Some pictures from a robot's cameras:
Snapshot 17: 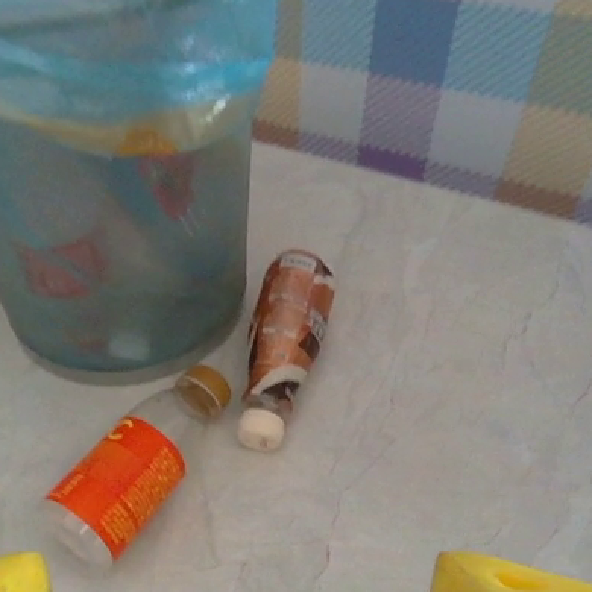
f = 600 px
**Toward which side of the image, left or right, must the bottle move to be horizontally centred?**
right

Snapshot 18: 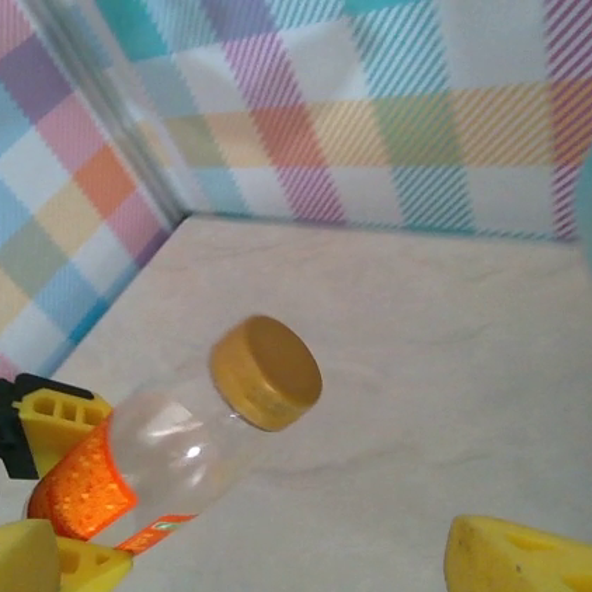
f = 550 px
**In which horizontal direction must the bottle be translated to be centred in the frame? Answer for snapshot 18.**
right

